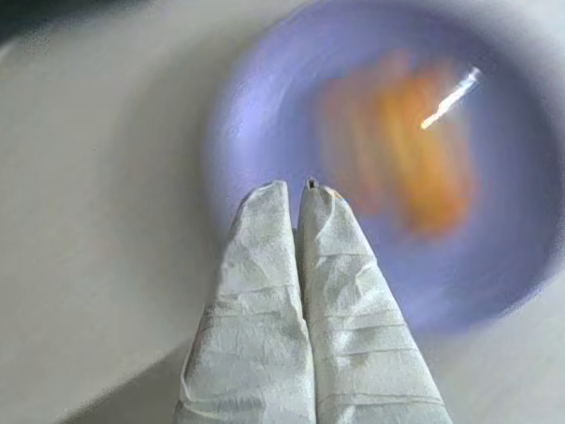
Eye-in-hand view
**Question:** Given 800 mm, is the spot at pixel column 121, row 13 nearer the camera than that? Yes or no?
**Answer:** yes

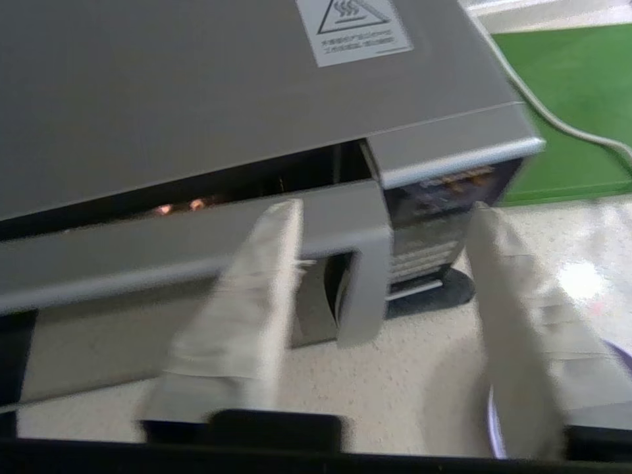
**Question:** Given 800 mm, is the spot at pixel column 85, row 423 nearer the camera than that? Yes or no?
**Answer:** yes

